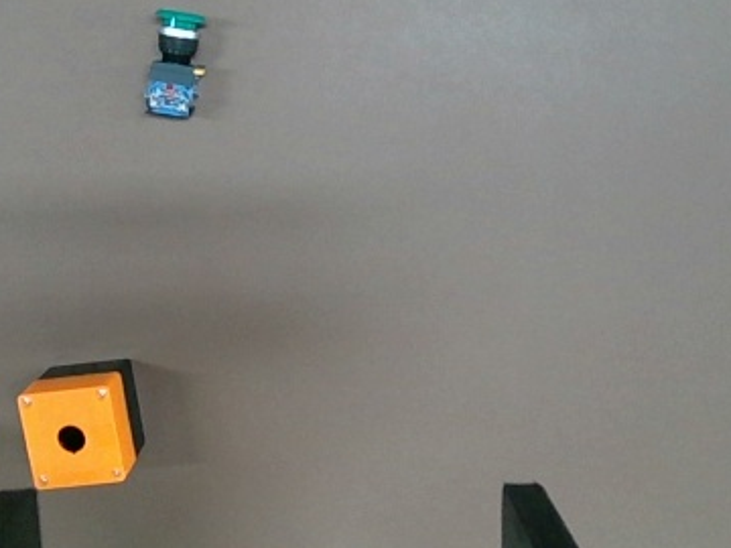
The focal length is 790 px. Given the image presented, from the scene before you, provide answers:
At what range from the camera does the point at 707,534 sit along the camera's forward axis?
69.1 centimetres

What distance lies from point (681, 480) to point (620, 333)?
0.139 meters

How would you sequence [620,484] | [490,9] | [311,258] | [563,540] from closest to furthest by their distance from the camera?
1. [563,540]
2. [490,9]
3. [311,258]
4. [620,484]

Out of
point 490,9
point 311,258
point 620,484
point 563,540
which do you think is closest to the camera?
point 563,540

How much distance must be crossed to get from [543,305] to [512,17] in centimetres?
22.7

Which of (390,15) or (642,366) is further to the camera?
(642,366)

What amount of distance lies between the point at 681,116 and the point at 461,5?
0.621ft

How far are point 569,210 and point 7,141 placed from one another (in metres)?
0.448

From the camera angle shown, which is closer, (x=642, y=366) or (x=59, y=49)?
(x=59, y=49)

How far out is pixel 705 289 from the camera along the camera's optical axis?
25.18 inches

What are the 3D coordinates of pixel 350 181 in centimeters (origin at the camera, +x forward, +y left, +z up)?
(61.5, 1.3, 7.3)

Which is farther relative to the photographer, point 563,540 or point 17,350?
point 17,350

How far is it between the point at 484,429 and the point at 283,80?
0.328 m

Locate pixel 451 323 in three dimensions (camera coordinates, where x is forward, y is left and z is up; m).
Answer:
(0.644, -0.069, -0.039)

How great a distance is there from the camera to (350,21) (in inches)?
23.06

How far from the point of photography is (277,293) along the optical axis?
636mm

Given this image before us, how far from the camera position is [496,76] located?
1.959 ft

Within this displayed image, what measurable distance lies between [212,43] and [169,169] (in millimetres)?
104

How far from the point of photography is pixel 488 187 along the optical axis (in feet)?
2.027

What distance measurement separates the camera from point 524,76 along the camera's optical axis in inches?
23.52

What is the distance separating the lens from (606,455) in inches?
26.49

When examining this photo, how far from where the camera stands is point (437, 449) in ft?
2.197

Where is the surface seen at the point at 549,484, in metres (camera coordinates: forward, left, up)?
(0.678, -0.152, -0.174)
